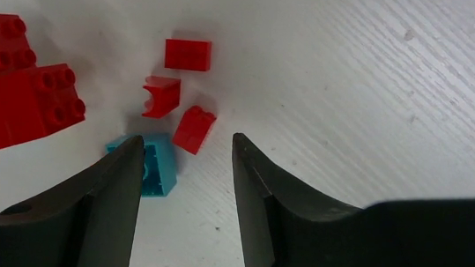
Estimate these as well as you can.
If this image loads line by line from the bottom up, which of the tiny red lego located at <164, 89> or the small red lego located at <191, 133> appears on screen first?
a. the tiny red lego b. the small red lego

b

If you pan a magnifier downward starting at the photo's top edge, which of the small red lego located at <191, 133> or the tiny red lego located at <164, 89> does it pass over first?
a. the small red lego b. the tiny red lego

b

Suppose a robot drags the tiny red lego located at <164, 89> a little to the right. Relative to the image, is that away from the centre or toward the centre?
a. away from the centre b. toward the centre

b

